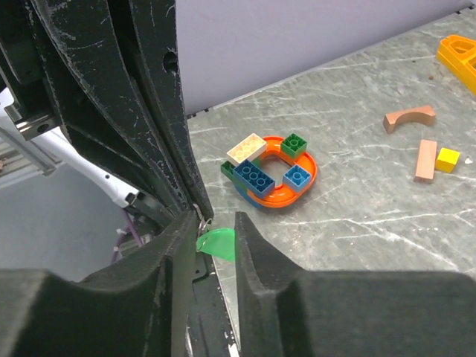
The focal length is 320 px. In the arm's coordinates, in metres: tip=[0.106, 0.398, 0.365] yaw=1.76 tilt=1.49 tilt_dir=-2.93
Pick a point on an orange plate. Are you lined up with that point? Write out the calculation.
Orange plate: pixel (282, 196)
Where the gripper would land, going straight down: (285, 340)
Offset right in the picture ≈ 0.019 m
Offset up in the picture ≈ 0.202 m
Picture right, in the arm's axes = (cos(yaw), sin(yaw)) = (cos(1.76), sin(1.76)) = (-0.188, 0.982)
Picture up, in the arm's axes = (-sin(yaw), cos(yaw)) = (-0.982, -0.188)
Move = offset right × picture right + offset up × picture up = 0.019 × (-0.188, 0.982) + 0.202 × (-0.982, -0.188) = (-0.202, -0.019) m
Goal = tip + move = (0.106, 0.398) + (-0.202, -0.019) = (-0.096, 0.379) m
Length of the move = √((-0.202)² + (-0.019)²) = 0.203 m
Lined up (within 0.02 m)? 0.203 ≥ 0.02, so no
